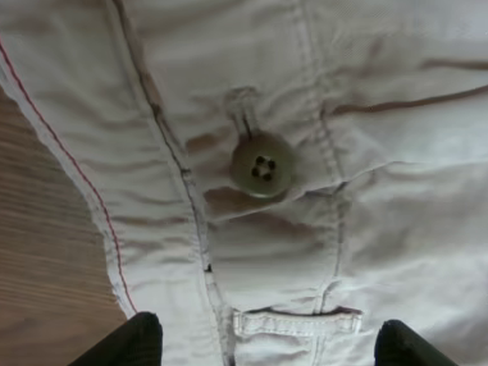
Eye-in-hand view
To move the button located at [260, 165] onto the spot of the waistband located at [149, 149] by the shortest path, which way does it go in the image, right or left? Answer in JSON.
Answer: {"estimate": "left"}
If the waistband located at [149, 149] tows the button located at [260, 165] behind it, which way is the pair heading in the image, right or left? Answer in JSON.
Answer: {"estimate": "left"}
